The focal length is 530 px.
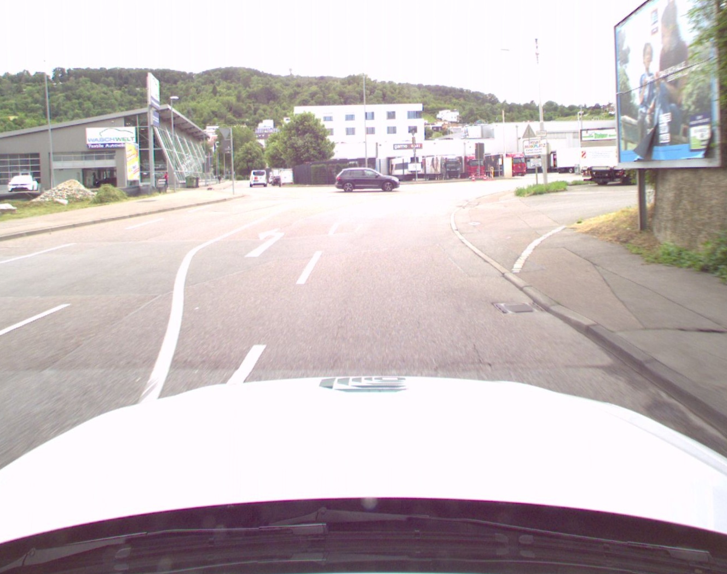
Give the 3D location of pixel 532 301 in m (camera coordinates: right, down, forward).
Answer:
(2.04, 0.13, 6.65)

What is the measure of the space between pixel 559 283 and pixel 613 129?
475cm

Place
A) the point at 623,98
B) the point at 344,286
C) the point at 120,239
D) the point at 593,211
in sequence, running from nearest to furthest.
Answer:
the point at 344,286, the point at 623,98, the point at 120,239, the point at 593,211

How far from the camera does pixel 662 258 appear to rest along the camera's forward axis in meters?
7.68

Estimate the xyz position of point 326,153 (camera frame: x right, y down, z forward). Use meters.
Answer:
(-4.44, -15.52, 60.84)

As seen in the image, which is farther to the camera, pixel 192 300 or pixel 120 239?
pixel 120 239

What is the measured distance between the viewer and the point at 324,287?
23.7 feet

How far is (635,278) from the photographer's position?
677 cm

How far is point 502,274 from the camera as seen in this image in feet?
26.6

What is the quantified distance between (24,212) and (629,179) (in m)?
21.8

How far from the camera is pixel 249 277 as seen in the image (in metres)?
7.83

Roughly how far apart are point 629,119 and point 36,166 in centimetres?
6249

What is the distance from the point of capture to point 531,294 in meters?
6.79

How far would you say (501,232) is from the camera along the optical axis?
42.1 ft

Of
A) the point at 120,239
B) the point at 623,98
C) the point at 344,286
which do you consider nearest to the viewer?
the point at 344,286

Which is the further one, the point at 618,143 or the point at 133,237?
the point at 133,237

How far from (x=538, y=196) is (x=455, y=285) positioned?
62.9 feet

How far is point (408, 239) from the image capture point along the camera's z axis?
12.1 m

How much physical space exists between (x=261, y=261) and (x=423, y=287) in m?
3.39

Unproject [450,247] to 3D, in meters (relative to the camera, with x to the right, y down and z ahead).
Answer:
(1.74, -0.83, 10.78)

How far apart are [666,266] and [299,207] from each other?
1772cm

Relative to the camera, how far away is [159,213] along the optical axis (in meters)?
20.7

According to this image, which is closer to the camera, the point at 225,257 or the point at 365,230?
the point at 225,257
